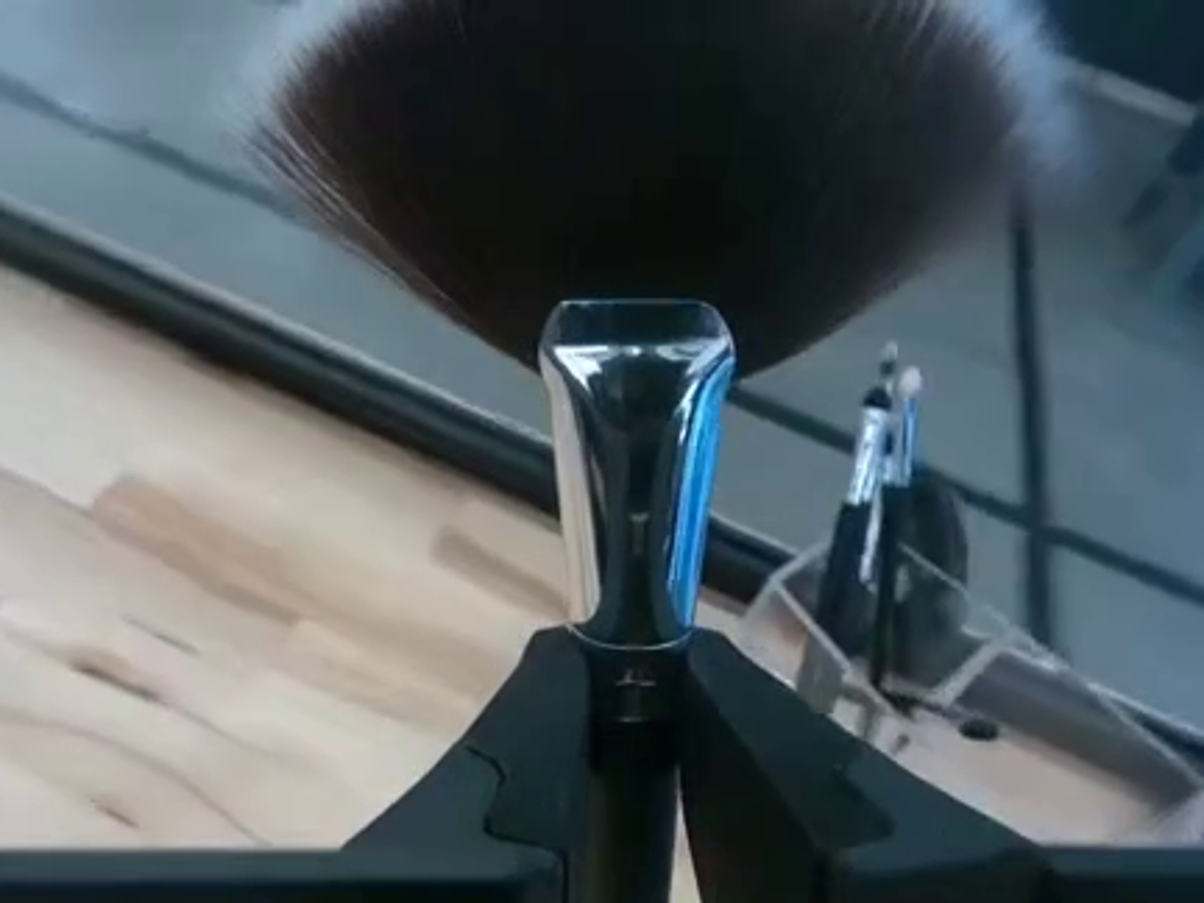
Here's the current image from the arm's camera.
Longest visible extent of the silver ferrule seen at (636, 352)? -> Approximately 3.5 centimetres
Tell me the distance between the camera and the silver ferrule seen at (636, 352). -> Approximately 8.6 centimetres
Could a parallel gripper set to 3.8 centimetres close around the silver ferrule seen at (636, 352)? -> Yes
